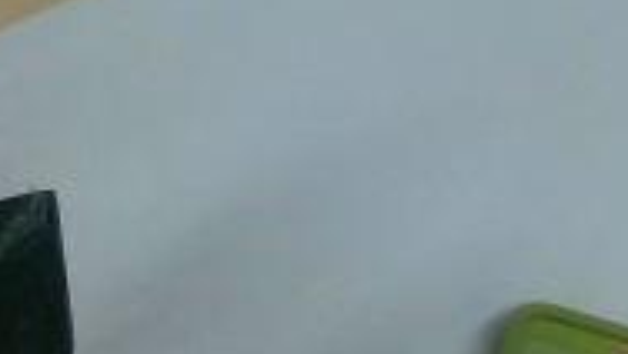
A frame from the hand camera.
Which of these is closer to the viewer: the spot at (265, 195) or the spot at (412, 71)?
spot at (265, 195)
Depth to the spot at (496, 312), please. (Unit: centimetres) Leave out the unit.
25
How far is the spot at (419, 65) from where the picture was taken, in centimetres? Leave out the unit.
32
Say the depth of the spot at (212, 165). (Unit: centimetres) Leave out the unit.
28
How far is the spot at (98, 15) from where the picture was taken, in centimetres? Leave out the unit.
33
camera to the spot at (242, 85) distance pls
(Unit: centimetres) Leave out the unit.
30
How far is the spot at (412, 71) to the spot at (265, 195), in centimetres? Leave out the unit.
9
